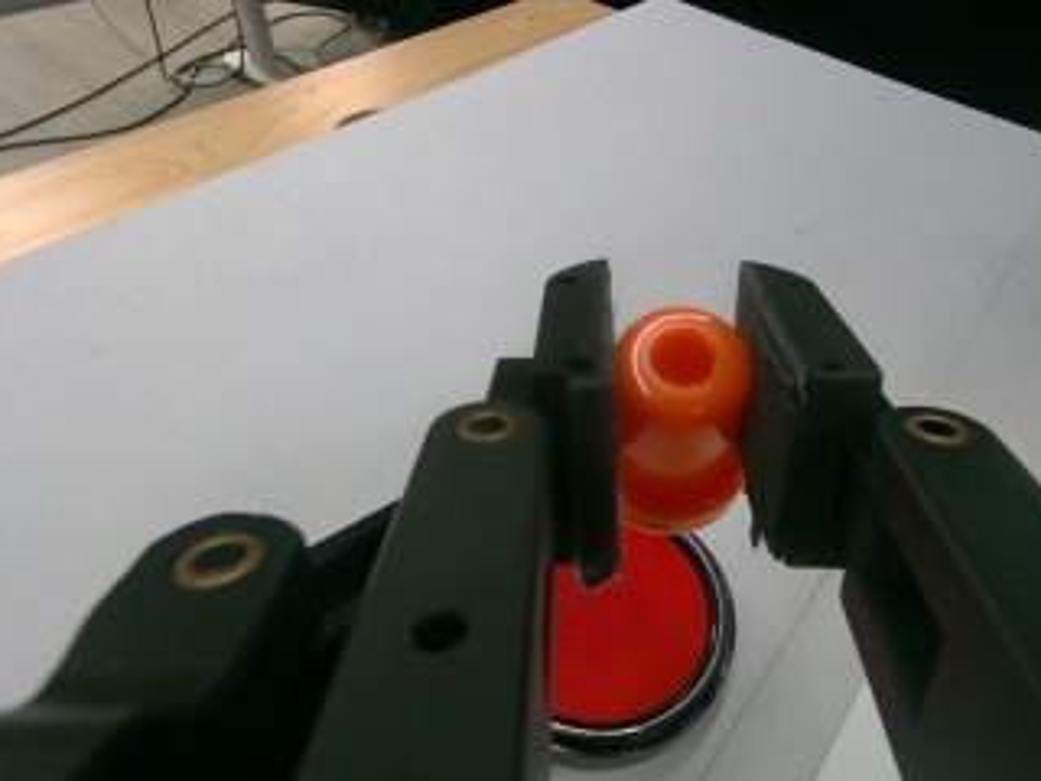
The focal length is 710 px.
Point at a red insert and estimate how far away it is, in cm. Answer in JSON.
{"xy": [632, 626], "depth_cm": 17.4}
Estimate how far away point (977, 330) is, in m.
0.28
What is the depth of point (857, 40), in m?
0.52
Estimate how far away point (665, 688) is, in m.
0.17
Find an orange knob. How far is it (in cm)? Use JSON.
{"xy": [684, 372], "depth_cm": 10.1}
